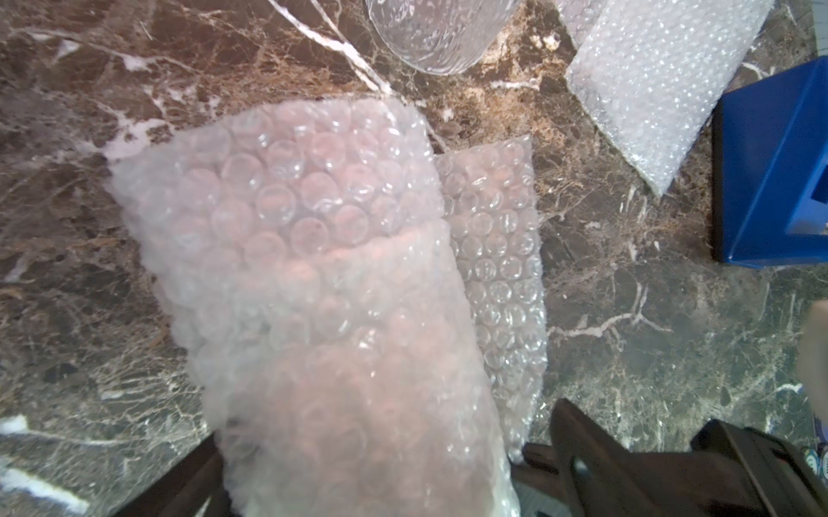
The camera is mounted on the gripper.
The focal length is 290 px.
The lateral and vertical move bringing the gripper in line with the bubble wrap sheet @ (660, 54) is 21 cm right and 12 cm up.
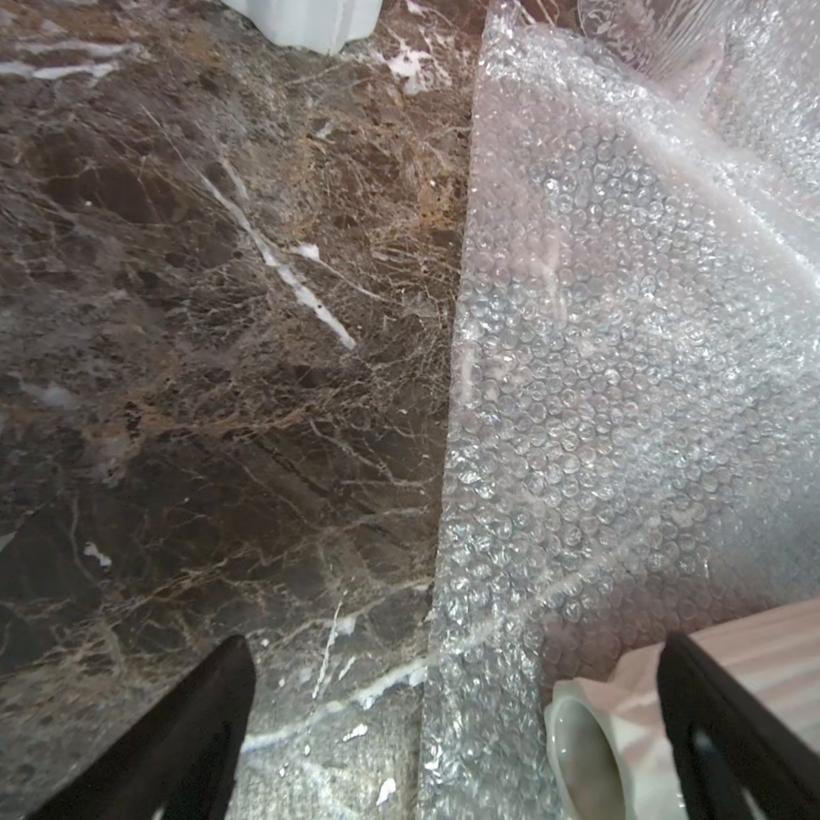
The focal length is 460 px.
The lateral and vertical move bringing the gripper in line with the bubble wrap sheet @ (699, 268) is 16 cm right and 2 cm up.
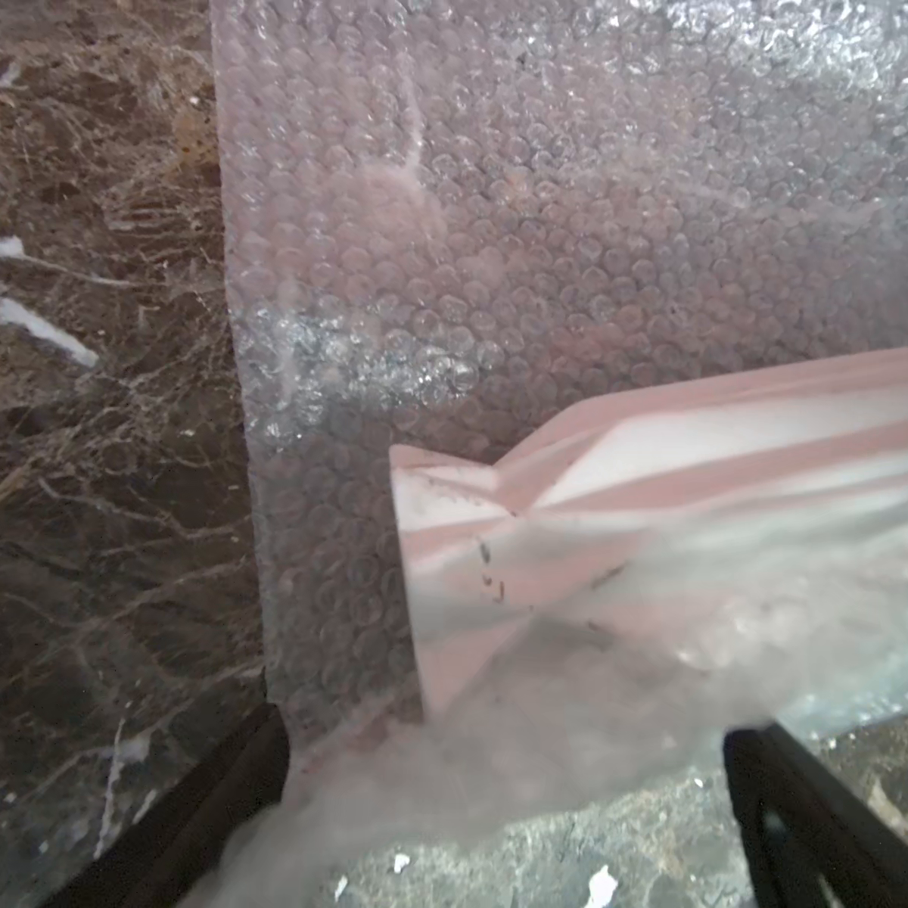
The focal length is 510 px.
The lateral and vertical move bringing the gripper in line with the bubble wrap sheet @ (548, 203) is 2 cm right and 8 cm up.
